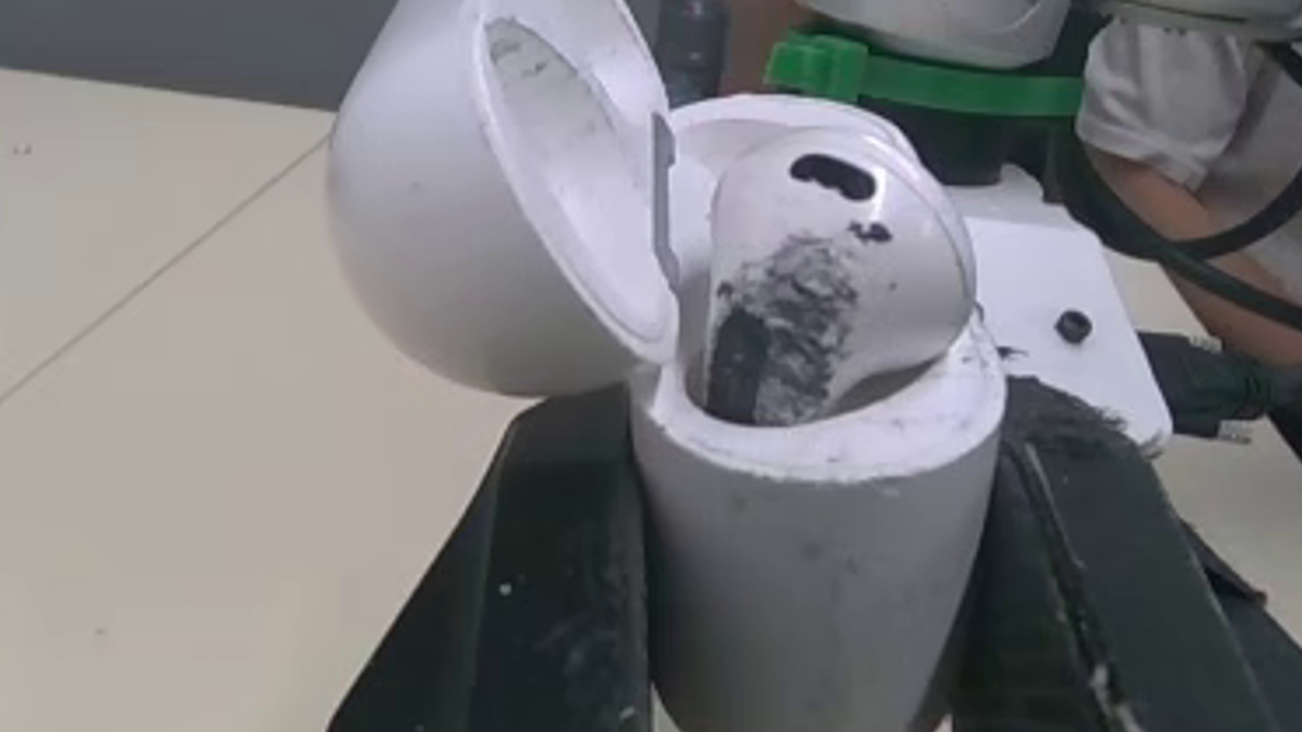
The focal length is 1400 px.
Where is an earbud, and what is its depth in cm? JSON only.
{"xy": [841, 250], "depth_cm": 7.4}
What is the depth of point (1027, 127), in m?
0.291
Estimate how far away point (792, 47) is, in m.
0.282
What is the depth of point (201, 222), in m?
0.534
